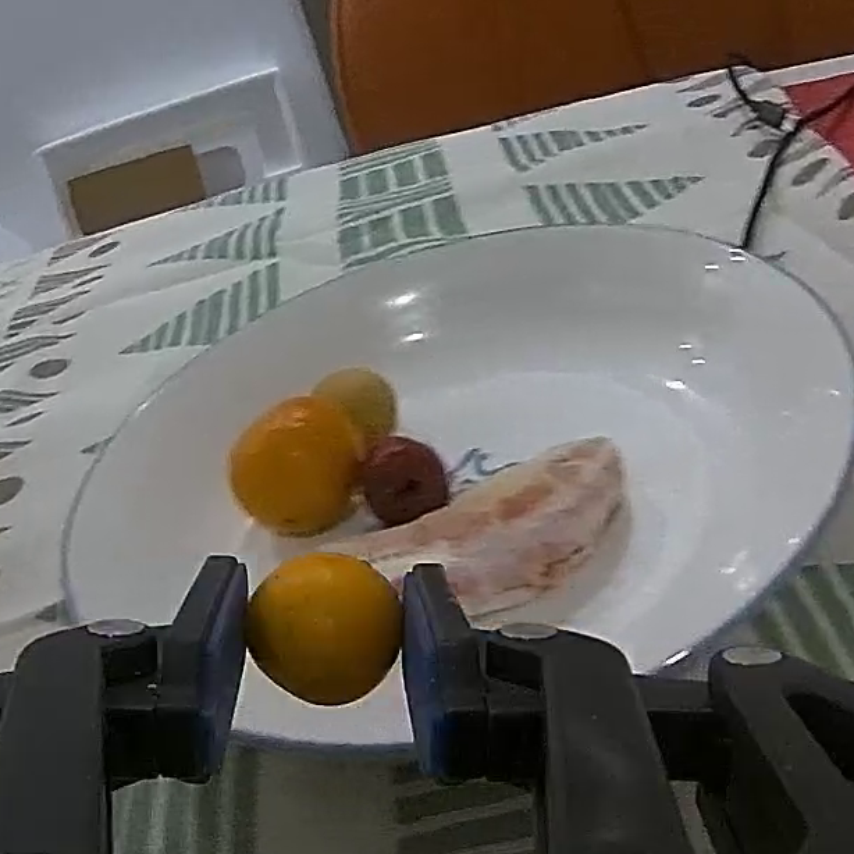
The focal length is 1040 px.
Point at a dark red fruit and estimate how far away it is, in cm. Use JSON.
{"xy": [406, 481], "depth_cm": 26.5}
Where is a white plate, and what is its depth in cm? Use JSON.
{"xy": [685, 349], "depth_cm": 27.8}
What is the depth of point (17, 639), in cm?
28.8
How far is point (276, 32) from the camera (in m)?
1.693
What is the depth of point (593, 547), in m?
0.237
